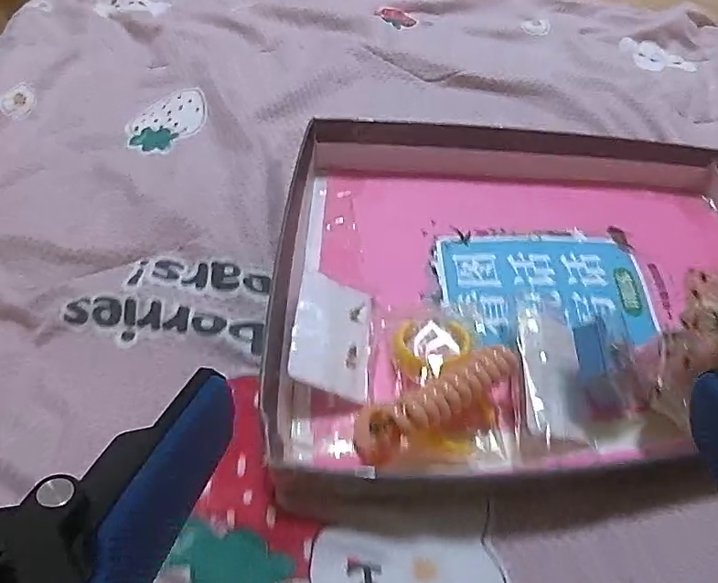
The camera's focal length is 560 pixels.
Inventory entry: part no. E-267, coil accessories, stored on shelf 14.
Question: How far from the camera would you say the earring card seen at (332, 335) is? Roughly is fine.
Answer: 26 cm

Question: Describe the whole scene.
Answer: An open shallow box sits on a pale pink fabric printed with strawberries and lettering. Inside it are a pink cover with a blue panel of Chinese characters, a peach-coloured coil, a white card and some items in clear plastic. Parts of a black and blue gripper show at the edges.

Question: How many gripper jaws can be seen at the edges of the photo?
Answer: Two gripper jaws can be seen.

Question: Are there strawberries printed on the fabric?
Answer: Yes, strawberries are printed on the fabric.

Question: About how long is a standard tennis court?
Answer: About 23.8 metres (78 feet)

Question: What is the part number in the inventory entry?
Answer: E-267

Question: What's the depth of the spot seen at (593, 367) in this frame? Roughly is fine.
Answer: 23 cm

